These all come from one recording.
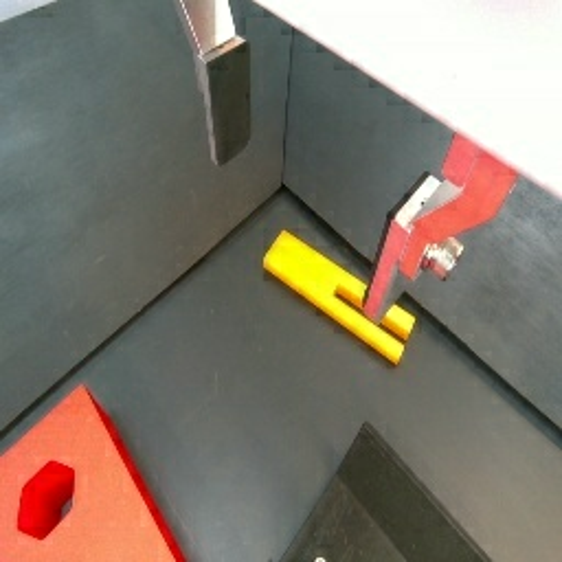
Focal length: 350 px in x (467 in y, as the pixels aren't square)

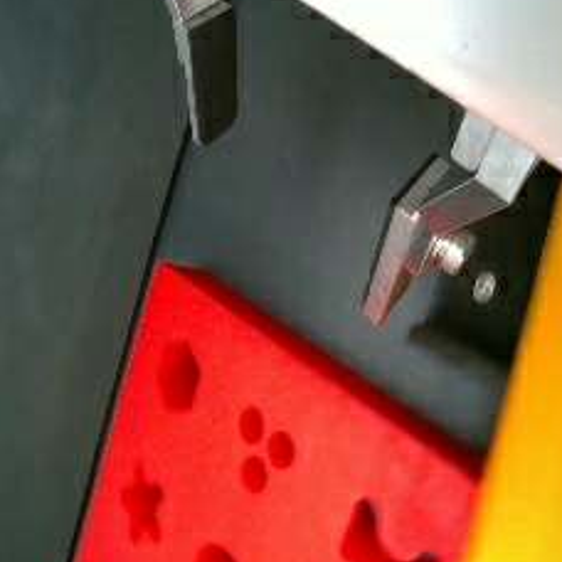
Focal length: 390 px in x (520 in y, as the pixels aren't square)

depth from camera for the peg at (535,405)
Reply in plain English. The z-distance from the camera to the peg at (535,405) is 14.2 cm.
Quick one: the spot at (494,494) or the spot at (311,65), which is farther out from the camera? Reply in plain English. As for the spot at (311,65) and the spot at (494,494), the farther away is the spot at (311,65).
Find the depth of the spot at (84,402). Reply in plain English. The depth of the spot at (84,402) is 32.1 cm.
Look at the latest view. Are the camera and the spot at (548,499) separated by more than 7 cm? yes
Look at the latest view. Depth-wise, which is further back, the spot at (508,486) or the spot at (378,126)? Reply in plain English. Between the spot at (508,486) and the spot at (378,126), the greater distance from the camera belongs to the spot at (378,126).
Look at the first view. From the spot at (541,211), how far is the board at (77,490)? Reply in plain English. A straight line from the spot at (541,211) to the board at (77,490) would be 38.6 cm long.
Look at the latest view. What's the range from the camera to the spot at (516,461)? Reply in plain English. The camera sees the spot at (516,461) at a depth of 13.4 cm.
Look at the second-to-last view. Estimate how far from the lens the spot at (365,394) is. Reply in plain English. From where the picture was taken, the spot at (365,394) is about 30.2 cm away.
